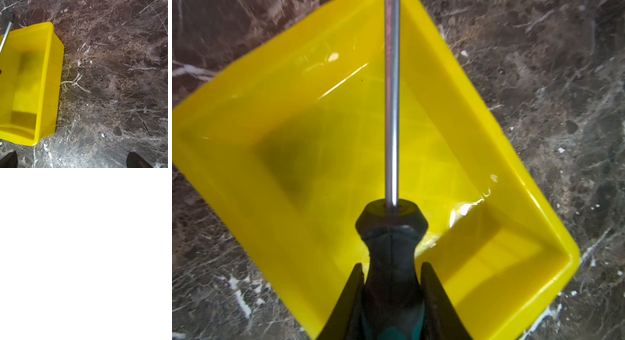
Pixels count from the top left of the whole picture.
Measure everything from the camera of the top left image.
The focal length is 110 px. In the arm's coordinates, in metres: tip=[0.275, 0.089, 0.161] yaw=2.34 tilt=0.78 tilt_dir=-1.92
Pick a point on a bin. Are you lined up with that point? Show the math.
Bin: at (25, 95)
Going straight down, the gripper lands at: (100, 135)
Error right in the image ~ -0.199 m
Error up in the image ~ 0.090 m
Image right, in the arm's axes = (cos(yaw), sin(yaw)) = (cos(2.34), sin(2.34)) = (-0.696, 0.718)
Image up, in the arm's axes = (-sin(yaw), cos(yaw)) = (-0.718, -0.696)
Move = error right * image right + error up * image up = -0.199 * (-0.696, 0.718) + 0.090 * (-0.718, -0.696) = (0.074, -0.206) m
Goal = tip + move = (0.275, 0.089) + (0.074, -0.206) = (0.349, -0.117) m
Length of the move = sqrt(0.074**2 + (-0.206)**2) = 0.219 m
Lined up (within 0.02 m)? 0.219 >= 0.02, so no
